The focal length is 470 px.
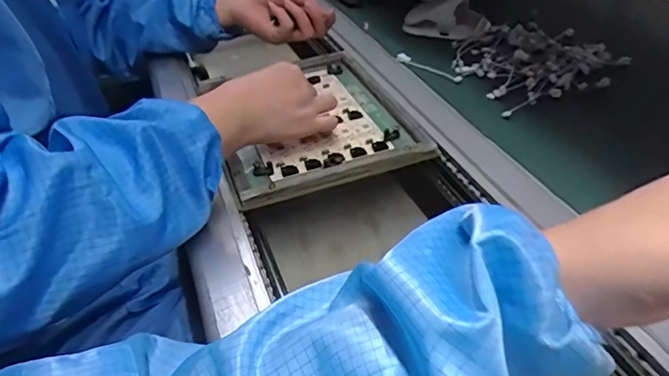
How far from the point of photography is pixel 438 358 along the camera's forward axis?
163 millimetres

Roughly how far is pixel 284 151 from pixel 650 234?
36.0 cm

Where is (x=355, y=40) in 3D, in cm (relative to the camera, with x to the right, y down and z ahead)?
(2.9, -20.6, 65.7)

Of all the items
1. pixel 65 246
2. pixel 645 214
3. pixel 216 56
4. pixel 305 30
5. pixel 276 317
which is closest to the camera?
pixel 645 214

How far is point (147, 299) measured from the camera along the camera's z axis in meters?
0.560

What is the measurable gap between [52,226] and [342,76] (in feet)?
1.328

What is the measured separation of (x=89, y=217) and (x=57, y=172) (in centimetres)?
3.4

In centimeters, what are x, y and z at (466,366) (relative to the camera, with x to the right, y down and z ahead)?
(4.5, 6.1, 16.1)

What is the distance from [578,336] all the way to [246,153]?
36.6cm

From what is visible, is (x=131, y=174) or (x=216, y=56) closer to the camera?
(x=131, y=174)

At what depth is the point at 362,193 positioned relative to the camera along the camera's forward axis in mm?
557

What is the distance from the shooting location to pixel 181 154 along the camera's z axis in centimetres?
33.6

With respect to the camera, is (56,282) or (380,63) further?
(380,63)

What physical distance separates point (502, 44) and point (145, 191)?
1.604 feet

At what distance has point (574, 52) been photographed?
56.7 cm

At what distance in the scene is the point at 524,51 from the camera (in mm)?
580

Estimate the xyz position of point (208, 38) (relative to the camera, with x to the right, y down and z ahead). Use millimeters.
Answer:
(-170, -202, 636)

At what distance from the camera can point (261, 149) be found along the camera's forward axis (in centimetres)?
47.9

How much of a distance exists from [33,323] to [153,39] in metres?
0.445

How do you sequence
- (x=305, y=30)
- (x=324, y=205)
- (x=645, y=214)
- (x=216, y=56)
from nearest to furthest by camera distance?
(x=645, y=214), (x=324, y=205), (x=305, y=30), (x=216, y=56)

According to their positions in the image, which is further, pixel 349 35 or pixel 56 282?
pixel 349 35

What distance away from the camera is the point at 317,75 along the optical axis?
0.599 metres

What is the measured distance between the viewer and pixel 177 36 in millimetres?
614
